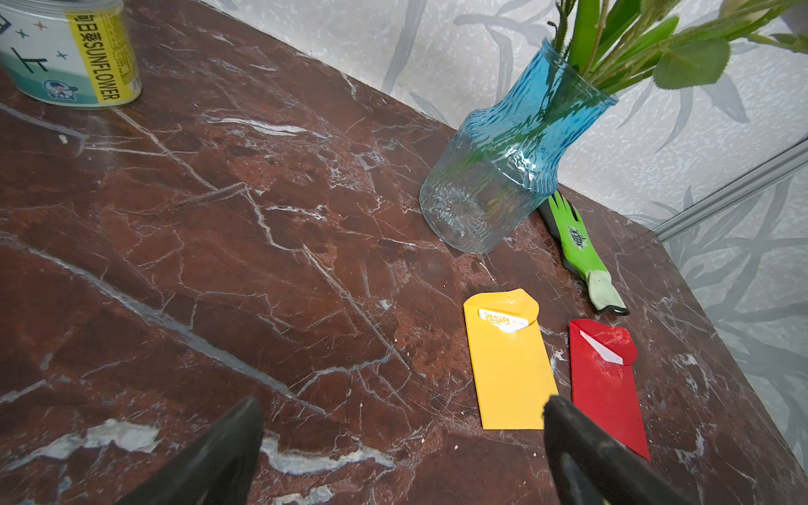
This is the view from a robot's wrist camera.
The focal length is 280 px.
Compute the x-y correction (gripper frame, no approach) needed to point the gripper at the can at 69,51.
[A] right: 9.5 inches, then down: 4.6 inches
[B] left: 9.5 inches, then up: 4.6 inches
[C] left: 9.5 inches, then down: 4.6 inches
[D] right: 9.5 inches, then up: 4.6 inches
[B] left: 9.5 inches, then up: 4.6 inches
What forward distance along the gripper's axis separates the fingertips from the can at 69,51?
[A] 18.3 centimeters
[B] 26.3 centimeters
[A] 18.3 centimeters
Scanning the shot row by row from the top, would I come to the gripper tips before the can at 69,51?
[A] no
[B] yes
[A] no
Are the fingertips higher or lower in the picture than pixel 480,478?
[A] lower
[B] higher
[B] higher
